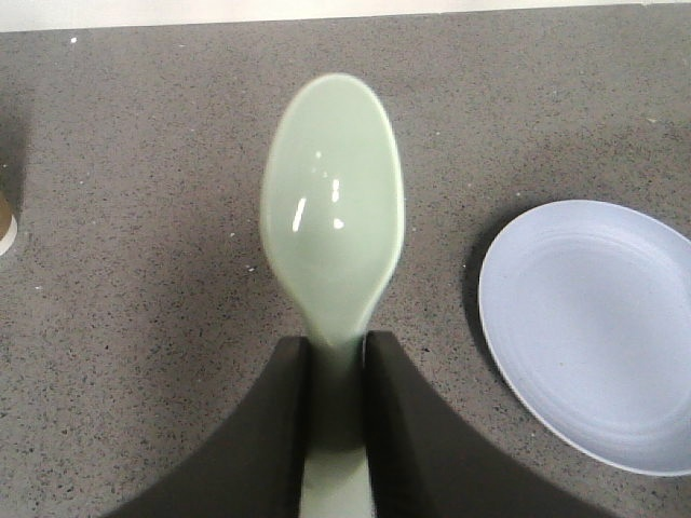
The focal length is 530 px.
The distance between the camera and the spot at pixel column 572, row 352 comes out to four hundred twenty-four millimetres.
Between the spot at pixel column 605, row 85 and the spot at pixel column 499, row 257, the distance is two hundred ninety-three millimetres.
Relative to the camera, the spot at pixel column 499, row 257 sits at a depth of four hundred forty-three millimetres.
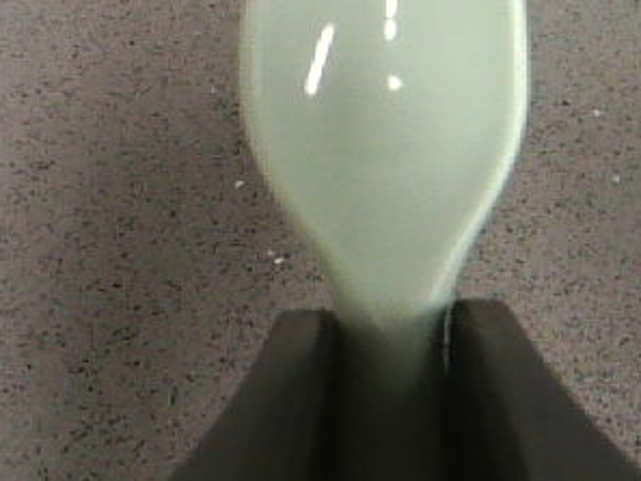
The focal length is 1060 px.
The distance between the camera and the spot at pixel column 63, row 238 comes out to four hundred thirty-seven millimetres.
Between the spot at pixel column 63, row 238 and the spot at pixel column 607, row 223, the distance is two hundred twenty-two millimetres.
Relative to the camera, the spot at pixel column 33, row 29 sits at a depth of four hundred seventy-eight millimetres.
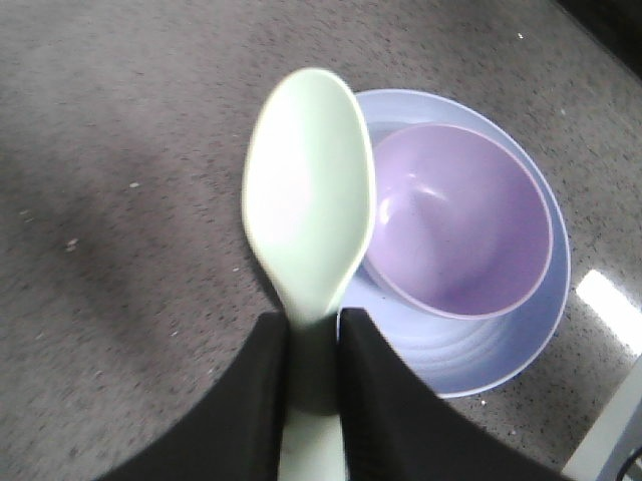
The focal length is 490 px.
The distance between the camera and the spot at pixel column 203, row 105 comes out to three hundred eighty-three millimetres.
Between the spot at pixel column 383, row 331 and the spot at pixel column 31, row 32, the distance is three hundred forty-three millimetres.
Relative to the camera, the spot at pixel column 167, row 307 sits at a depth of three hundred twenty-two millimetres.
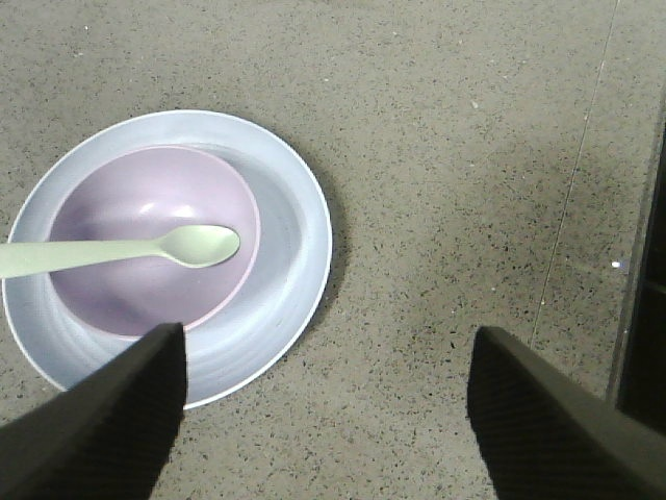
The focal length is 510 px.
The distance between the camera and the spot at pixel column 358, row 218 comes out to three hundred ninety-seven millimetres.
Between the spot at pixel column 479, row 471 and the spot at pixel column 23, row 220, the distance is three hundred forty-nine millimetres.
Relative to the camera, the spot at pixel column 339, row 25 sits at a depth of four hundred eighty-six millimetres.
